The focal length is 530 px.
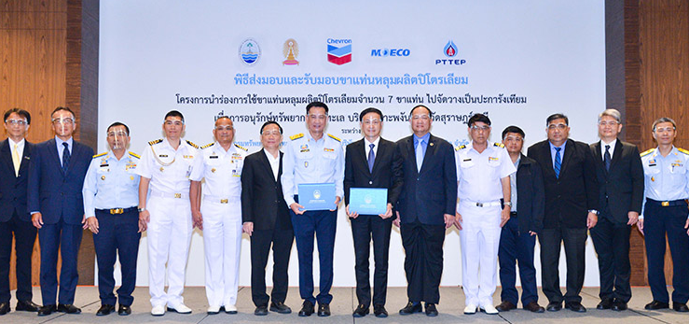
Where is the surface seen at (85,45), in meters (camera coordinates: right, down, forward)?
(-3.02, -1.36, 6.22)

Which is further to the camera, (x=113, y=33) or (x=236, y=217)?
(x=113, y=33)

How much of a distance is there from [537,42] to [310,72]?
2752 millimetres

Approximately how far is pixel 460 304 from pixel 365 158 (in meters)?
1.72

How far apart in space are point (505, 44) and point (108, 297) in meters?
5.07

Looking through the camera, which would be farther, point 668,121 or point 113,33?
point 113,33

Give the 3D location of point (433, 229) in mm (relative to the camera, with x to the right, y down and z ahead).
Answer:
(720, 545, 4324)

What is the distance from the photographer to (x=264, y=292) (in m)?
4.48

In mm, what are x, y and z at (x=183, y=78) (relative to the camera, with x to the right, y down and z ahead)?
(-1940, -998, 6419)

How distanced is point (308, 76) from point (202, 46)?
51.9 inches

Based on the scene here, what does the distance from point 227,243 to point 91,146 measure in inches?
109

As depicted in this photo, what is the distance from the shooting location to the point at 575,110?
21.0 feet

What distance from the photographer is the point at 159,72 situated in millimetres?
6420

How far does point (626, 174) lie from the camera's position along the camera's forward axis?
466 centimetres

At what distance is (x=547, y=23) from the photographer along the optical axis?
643cm

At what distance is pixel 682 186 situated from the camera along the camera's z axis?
15.5 ft

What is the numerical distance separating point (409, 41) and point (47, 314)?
469cm

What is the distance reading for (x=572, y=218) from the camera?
4.60 metres

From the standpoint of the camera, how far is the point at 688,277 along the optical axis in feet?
15.3

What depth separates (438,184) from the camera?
4.35 m

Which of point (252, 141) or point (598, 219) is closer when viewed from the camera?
point (598, 219)
